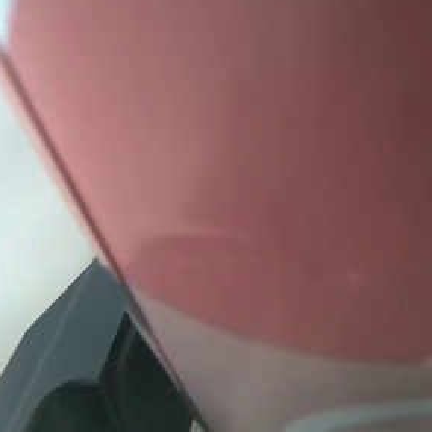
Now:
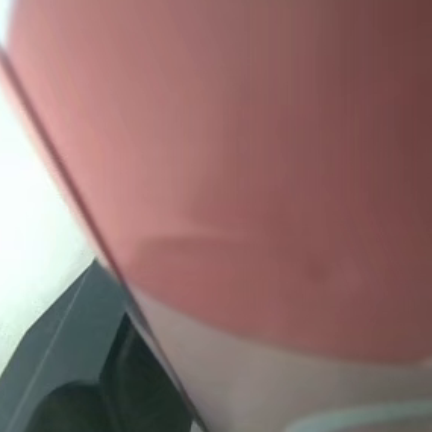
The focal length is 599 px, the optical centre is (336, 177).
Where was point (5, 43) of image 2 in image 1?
on the gripper
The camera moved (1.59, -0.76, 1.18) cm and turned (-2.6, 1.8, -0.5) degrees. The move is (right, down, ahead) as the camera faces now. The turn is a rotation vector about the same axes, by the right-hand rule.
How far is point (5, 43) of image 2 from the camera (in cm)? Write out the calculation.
Same point in image 1: it moves with the camera, so can't triangulate
Depth by eye ≈ 4.5 cm
